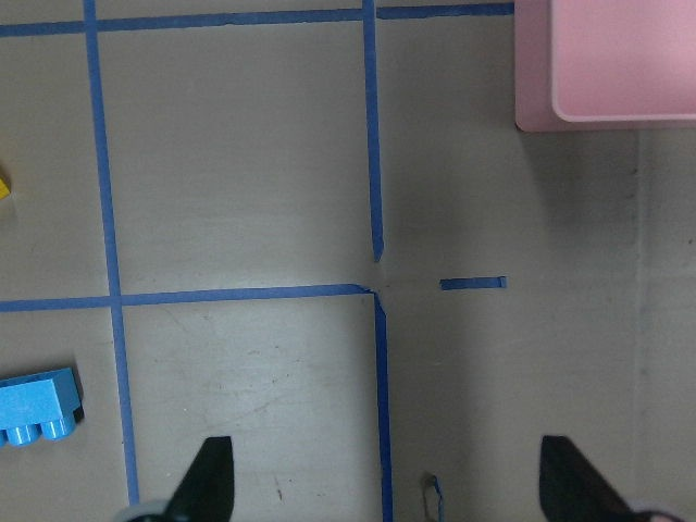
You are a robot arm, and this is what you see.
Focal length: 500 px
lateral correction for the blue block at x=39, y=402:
Left
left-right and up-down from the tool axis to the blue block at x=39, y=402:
Left: 284 millimeters; down: 95 millimeters
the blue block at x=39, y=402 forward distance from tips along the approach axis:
265 millimeters
